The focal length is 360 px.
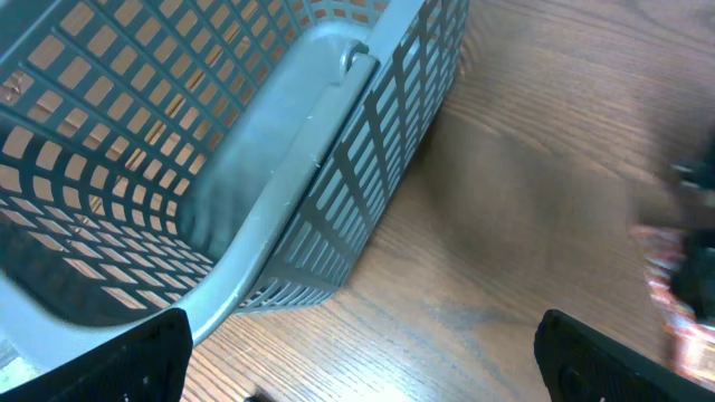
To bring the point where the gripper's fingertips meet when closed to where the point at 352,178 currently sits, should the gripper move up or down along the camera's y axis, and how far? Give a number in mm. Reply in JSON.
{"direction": "up", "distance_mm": 49}

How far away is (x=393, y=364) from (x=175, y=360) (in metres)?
0.31

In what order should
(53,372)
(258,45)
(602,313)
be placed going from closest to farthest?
1. (53,372)
2. (602,313)
3. (258,45)

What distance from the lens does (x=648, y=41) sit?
0.43 meters

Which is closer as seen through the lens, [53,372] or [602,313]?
[53,372]

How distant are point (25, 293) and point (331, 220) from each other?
15.2cm

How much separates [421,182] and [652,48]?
12.69 inches

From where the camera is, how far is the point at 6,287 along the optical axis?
150 millimetres

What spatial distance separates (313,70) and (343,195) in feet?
1.01

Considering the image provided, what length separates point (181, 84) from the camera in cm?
38.8

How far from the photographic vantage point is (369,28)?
48.8cm

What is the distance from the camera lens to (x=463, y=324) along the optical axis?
36.4 cm

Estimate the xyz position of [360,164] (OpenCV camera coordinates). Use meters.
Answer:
(0.000, -0.024, 0.242)

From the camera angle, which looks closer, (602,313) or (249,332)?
(602,313)

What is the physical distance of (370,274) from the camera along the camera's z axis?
40.0cm

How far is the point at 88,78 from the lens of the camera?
12.50 inches

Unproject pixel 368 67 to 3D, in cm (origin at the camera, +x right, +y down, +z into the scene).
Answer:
(0.3, -5.9, 15.9)

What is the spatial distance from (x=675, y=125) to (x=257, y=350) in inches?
20.41

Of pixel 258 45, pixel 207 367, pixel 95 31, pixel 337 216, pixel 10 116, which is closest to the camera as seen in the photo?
pixel 337 216

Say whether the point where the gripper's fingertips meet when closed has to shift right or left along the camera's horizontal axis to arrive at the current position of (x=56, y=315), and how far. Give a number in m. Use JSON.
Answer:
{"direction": "left", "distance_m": 0.120}

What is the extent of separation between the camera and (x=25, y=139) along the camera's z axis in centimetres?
29.3

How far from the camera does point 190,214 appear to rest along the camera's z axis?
440 mm

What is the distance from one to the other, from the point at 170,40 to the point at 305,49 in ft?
0.61

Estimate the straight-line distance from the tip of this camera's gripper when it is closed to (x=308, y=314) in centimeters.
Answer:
32.0

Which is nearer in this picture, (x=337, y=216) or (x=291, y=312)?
(x=337, y=216)

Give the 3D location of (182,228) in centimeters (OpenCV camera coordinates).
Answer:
(-21.4, 3.2, 43.4)

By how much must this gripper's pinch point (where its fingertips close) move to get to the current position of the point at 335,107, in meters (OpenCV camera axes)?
(-0.010, -0.073, 0.058)
